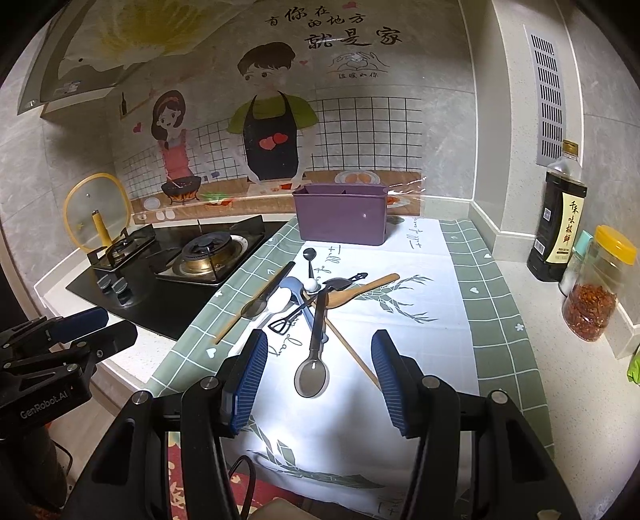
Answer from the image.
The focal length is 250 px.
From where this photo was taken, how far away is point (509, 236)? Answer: approx. 374 mm
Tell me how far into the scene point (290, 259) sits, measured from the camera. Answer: approx. 476 mm
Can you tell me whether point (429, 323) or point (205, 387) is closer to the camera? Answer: point (205, 387)
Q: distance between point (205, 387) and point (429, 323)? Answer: approx. 294 mm
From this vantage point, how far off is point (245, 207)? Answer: approx. 723 mm
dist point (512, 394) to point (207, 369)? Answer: approx. 357 mm
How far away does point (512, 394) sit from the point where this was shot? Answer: approx. 179 mm
